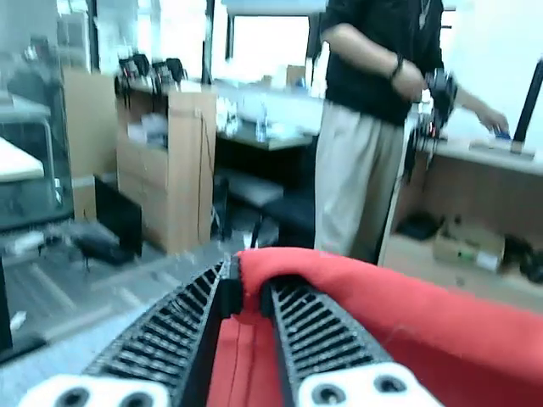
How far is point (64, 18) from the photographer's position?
241.1 centimetres

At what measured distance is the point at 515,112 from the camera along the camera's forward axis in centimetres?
159.4

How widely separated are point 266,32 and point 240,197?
1.099 meters

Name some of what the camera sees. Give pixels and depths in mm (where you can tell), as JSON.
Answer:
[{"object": "dark chair", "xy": [288, 217], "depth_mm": 1863}, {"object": "low shelf", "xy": [406, 248], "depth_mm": 1091}, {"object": "tall wooden cabinet", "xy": [165, 160], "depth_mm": 1969}, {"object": "desk", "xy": [266, 141], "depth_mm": 1943}, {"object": "cardboard box", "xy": [463, 246]}]

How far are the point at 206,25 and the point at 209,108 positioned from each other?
0.823 metres

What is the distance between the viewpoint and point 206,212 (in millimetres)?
2203

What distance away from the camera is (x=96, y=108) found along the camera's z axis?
2259mm

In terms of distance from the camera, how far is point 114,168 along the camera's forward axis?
7.971 feet

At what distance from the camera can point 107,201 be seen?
2.194m

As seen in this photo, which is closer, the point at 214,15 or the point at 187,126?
the point at 187,126

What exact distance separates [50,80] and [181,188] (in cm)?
120.8

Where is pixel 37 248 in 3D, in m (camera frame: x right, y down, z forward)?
(-1.226, 0.261, 2.120)

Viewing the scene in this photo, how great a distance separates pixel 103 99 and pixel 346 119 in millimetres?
1681

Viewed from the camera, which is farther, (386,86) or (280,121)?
(280,121)

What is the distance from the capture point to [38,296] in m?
1.717

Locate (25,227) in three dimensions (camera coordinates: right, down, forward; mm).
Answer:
(-1350, 156, 2217)

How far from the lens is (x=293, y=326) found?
0.313 feet

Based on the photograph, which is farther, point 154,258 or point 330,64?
point 154,258
